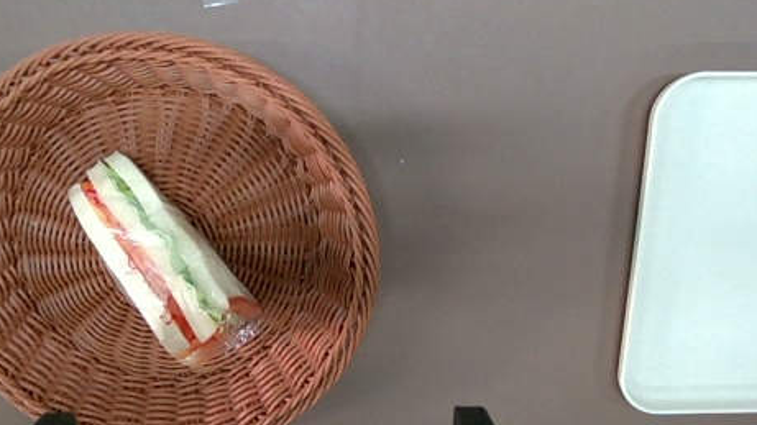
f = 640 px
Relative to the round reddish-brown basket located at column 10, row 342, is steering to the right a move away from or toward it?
away from
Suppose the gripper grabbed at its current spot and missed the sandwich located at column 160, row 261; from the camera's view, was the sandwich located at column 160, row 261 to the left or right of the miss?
left
